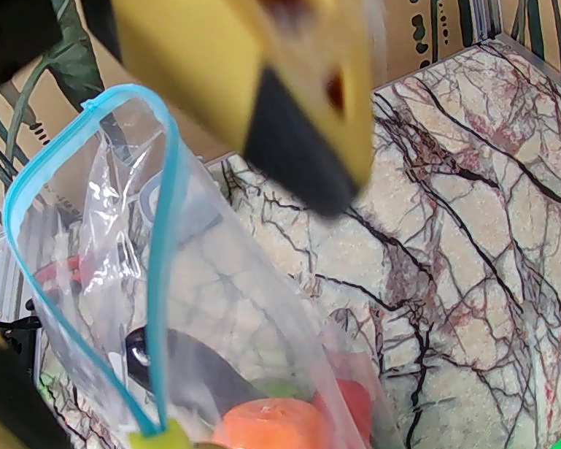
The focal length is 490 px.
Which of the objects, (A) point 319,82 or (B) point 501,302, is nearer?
(A) point 319,82

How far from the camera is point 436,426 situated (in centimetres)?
33.9

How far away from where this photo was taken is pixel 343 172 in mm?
63

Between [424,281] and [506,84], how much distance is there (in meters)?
0.30

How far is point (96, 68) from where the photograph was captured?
55.9cm

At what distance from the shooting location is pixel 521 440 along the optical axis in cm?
30.5

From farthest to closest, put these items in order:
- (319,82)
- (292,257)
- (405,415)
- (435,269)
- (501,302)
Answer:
(292,257), (435,269), (501,302), (405,415), (319,82)

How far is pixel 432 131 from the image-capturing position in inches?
21.24

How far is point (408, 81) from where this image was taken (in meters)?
0.61

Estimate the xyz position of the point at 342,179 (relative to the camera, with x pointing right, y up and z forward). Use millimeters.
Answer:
(8, 6, 63)

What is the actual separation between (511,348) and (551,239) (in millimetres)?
115

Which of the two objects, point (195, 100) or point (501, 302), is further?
point (501, 302)

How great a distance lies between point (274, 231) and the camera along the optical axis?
51.9 cm

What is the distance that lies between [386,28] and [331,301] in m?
0.41

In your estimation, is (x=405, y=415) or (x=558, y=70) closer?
(x=405, y=415)

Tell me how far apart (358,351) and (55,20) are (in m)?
0.36

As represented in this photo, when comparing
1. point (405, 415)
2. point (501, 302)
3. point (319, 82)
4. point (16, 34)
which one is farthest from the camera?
point (501, 302)

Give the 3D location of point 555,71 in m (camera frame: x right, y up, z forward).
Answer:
(0.386, 0.192, 0.556)

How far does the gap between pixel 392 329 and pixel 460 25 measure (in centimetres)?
50.2

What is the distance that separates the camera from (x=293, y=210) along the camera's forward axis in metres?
0.53

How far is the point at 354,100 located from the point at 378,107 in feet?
1.83

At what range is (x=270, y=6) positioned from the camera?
0.216ft

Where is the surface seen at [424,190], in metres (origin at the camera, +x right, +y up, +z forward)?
(0.150, 0.032, 0.491)
